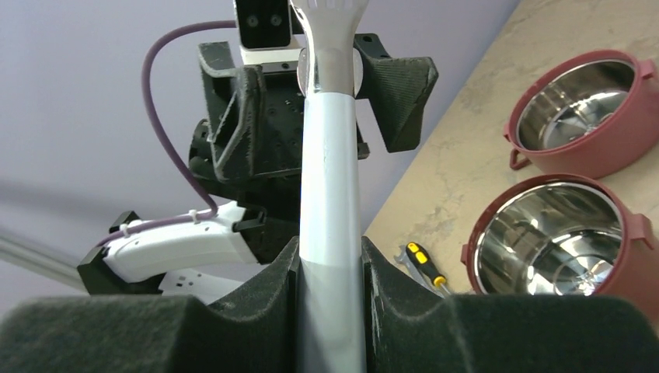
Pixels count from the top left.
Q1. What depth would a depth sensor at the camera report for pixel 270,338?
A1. around 7.2 centimetres

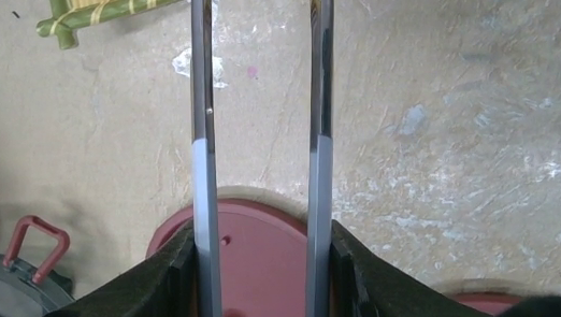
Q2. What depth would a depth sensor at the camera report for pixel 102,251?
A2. around 33.3 centimetres

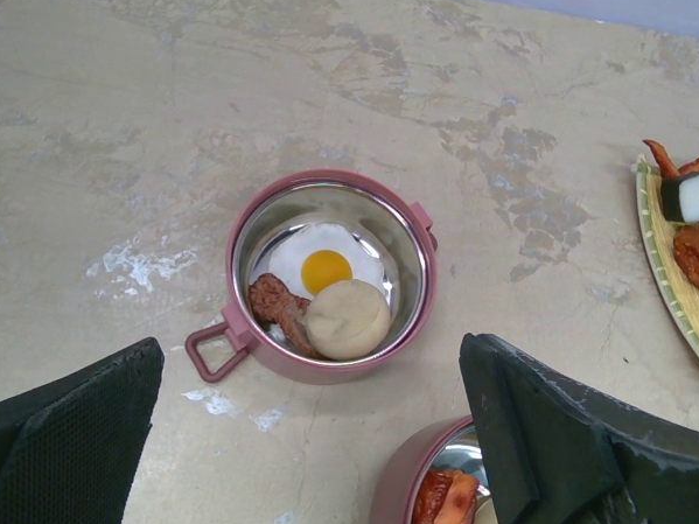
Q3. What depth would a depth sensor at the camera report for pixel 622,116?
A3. around 54.2 centimetres

